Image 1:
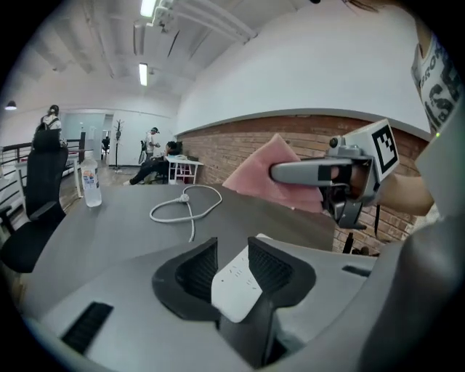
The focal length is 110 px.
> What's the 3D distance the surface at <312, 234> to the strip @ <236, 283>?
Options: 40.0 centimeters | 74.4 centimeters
40.0 centimeters
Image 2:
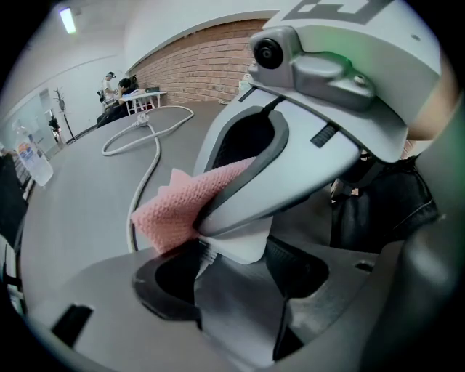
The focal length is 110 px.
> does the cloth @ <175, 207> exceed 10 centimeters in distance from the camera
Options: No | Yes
No
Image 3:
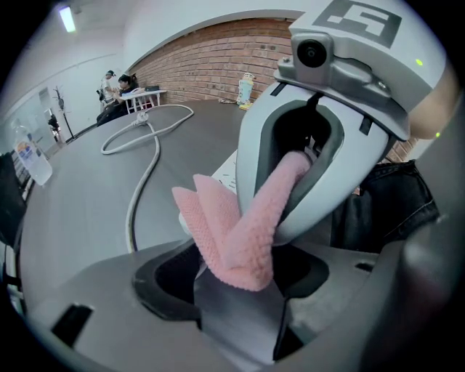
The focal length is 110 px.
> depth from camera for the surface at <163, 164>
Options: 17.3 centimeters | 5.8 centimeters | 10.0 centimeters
17.3 centimeters
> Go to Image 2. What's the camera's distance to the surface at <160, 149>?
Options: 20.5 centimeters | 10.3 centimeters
20.5 centimeters
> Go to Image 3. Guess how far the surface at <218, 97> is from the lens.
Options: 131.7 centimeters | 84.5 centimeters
84.5 centimeters
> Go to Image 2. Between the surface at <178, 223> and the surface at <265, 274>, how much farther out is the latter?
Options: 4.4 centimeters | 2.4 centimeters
2.4 centimeters
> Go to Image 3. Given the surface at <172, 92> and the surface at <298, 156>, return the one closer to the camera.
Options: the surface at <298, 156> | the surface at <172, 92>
the surface at <298, 156>
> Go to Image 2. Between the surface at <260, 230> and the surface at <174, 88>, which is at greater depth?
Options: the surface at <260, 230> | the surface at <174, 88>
the surface at <174, 88>
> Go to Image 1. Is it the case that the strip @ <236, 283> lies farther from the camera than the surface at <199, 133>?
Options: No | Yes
No
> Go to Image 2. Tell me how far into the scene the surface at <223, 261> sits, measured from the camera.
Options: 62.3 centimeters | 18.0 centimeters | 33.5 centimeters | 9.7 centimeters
9.7 centimeters
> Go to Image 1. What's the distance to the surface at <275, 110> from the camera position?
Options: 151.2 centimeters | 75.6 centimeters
75.6 centimeters
